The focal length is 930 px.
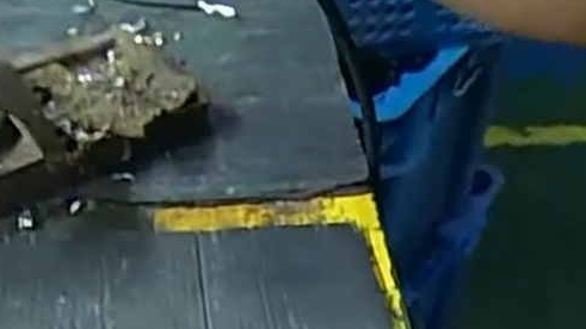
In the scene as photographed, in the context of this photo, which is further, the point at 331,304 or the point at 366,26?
the point at 366,26

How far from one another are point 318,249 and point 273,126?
81mm

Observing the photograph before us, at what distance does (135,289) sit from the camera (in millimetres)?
334

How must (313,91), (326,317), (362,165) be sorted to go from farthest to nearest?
(313,91) → (362,165) → (326,317)

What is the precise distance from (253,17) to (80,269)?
196mm

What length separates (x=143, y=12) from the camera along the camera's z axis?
485 mm

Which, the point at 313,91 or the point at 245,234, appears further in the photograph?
the point at 313,91

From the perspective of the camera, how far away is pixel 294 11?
49.8cm

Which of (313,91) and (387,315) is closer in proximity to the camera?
(387,315)

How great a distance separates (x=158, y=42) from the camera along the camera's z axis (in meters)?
0.47

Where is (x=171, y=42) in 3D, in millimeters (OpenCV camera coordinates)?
(-61, -61, 469)

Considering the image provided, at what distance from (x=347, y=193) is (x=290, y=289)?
6.2 centimetres

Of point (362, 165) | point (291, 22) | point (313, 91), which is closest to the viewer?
point (362, 165)

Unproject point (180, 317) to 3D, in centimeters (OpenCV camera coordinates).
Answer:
(-3.9, 5.3, 32.3)

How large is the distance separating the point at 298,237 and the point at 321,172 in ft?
0.13

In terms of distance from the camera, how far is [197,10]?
1.598 feet

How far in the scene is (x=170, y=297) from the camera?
0.33 metres

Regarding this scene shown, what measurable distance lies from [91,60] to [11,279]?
14.1 cm

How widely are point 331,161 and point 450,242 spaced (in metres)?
0.64

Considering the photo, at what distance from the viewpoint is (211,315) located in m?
0.32

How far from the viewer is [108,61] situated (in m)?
0.44

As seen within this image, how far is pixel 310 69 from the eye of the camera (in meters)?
0.46

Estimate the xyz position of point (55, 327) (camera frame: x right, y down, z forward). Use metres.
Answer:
(-0.080, 0.055, 0.315)
